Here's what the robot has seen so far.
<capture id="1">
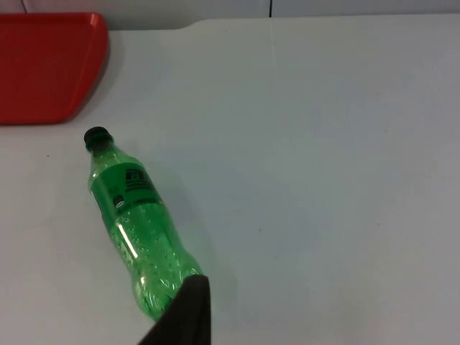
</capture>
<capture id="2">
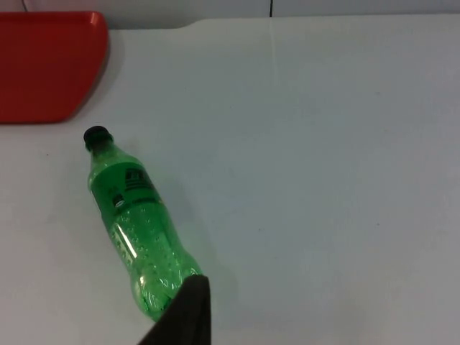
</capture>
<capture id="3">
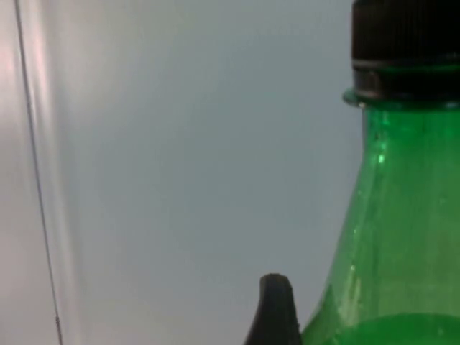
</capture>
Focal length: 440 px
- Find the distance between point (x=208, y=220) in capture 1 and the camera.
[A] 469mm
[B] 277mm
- [A] 469mm
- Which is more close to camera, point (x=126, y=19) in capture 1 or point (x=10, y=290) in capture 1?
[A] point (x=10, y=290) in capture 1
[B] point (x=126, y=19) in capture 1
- [A] point (x=10, y=290) in capture 1
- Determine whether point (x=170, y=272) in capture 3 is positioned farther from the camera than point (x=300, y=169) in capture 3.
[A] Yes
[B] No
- [A] Yes
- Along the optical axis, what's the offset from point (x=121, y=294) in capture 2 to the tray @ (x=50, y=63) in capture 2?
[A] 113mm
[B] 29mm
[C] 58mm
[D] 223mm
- [D] 223mm
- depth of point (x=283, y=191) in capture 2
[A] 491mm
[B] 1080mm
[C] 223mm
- [A] 491mm
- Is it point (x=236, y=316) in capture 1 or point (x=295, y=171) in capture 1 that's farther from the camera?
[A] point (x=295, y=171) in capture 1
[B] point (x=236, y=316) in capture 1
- [A] point (x=295, y=171) in capture 1
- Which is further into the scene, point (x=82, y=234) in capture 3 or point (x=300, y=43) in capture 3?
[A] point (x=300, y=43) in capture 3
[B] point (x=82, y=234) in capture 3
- [B] point (x=82, y=234) in capture 3
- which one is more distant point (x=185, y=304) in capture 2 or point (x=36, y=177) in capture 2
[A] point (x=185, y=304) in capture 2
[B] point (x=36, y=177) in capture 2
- [B] point (x=36, y=177) in capture 2
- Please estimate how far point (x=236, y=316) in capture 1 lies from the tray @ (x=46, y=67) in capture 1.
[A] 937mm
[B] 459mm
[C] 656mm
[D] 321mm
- [B] 459mm
